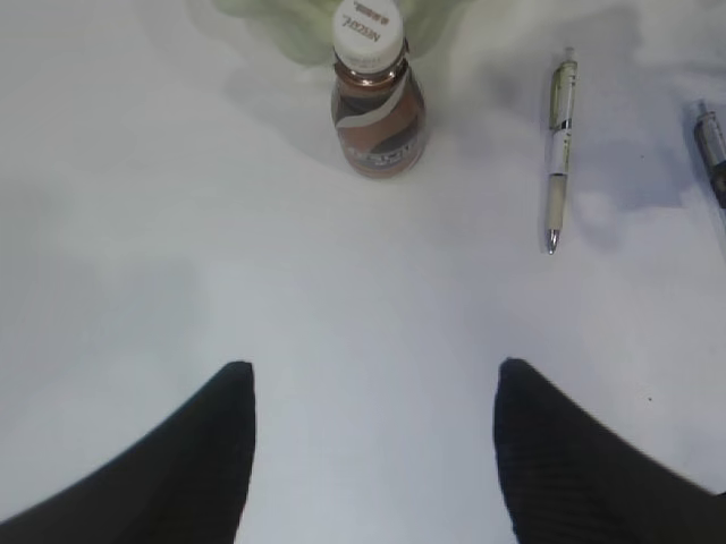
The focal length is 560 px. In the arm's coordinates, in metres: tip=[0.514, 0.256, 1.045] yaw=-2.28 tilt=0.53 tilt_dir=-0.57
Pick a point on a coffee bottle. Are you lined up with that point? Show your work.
Coffee bottle: pixel (379, 98)
Spot straight below the gripper: (399, 359)
Offset right in the image ≈ -0.008 m
Offset up in the image ≈ 0.134 m
Image right, in the arm's axes = (cos(yaw), sin(yaw)) = (cos(-2.28), sin(-2.28)) = (-0.651, -0.759)
Image up, in the arm's axes = (-sin(yaw), cos(yaw)) = (0.759, -0.651)
Move = offset right × image right + offset up × image up = -0.008 × (-0.651, -0.759) + 0.134 × (0.759, -0.651) = (0.107, -0.081) m
Goal = tip + move = (0.514, 0.256) + (0.107, -0.081) = (0.621, 0.175) m
Distance to move = √(0.107² + (-0.081)²) = 0.134 m
Lined up (within 0.02 m)? 0.134 ≥ 0.02, so no
